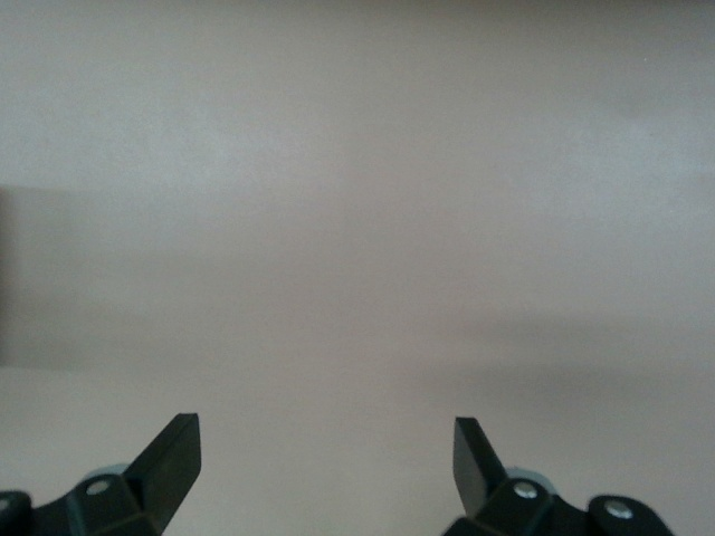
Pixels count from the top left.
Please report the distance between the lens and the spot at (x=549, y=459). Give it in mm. Roughly 597 millimetres from the viewpoint.
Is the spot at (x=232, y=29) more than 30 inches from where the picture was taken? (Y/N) N.
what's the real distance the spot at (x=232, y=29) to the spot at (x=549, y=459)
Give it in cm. Close to 71.3 centimetres.
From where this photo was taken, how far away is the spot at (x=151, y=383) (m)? The spot at (x=151, y=383) sits about 0.604 metres away.
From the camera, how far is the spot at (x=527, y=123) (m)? Its depth is about 0.546 metres.
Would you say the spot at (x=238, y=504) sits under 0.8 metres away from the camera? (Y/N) Y.
